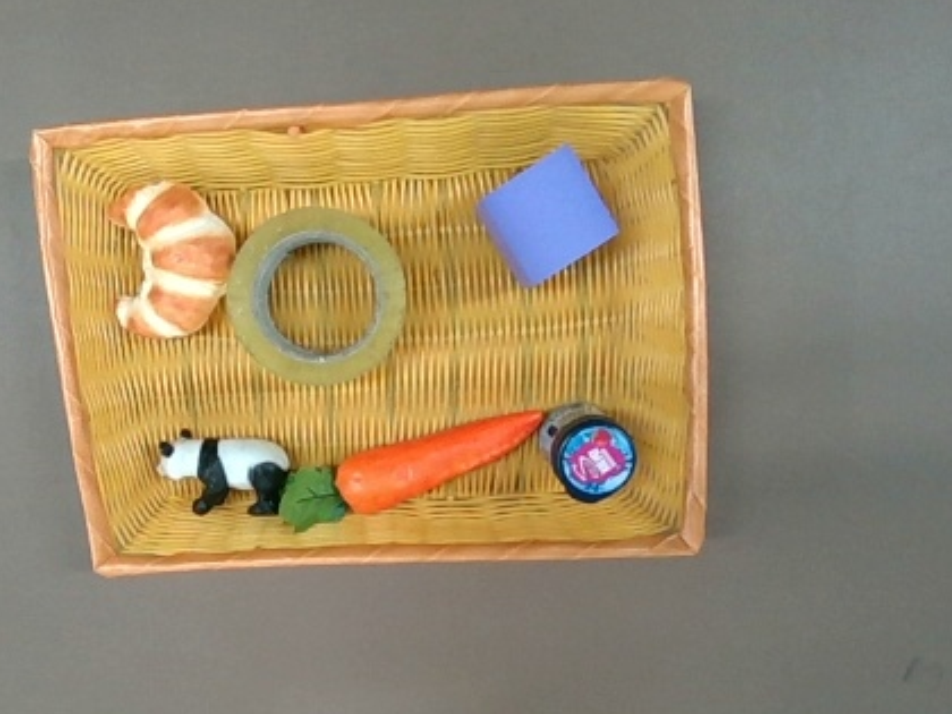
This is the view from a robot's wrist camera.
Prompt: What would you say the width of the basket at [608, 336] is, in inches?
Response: 11 in

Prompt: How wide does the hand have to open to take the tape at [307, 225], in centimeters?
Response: 11 cm

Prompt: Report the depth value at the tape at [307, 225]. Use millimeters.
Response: 541 mm

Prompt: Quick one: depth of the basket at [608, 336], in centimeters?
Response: 58 cm

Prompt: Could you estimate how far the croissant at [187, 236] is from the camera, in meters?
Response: 0.55 m

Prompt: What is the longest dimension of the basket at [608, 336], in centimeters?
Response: 40 cm

